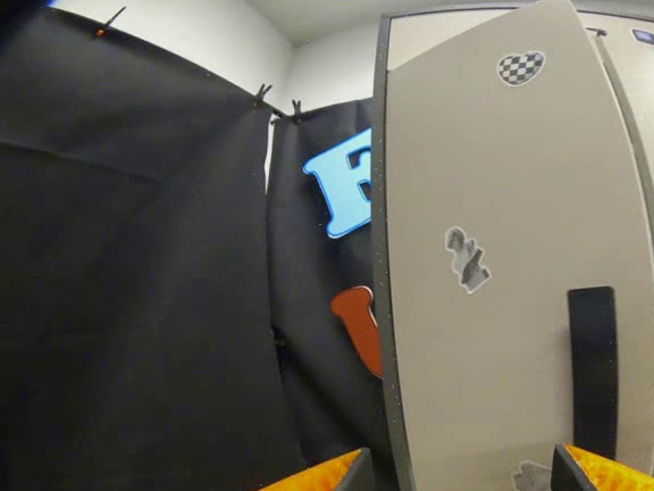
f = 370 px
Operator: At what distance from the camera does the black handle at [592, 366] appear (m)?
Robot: The depth of the black handle at [592, 366] is 0.21m.
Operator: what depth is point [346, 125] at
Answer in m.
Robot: The distance between the lens and point [346, 125] is 1.20m.
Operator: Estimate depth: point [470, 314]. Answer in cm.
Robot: Seen from the camera, point [470, 314] lies at a depth of 31cm.
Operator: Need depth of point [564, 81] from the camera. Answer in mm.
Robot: The depth of point [564, 81] is 265mm.
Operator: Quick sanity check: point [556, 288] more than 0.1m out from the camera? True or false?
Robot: true
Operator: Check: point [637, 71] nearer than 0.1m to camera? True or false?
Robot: false
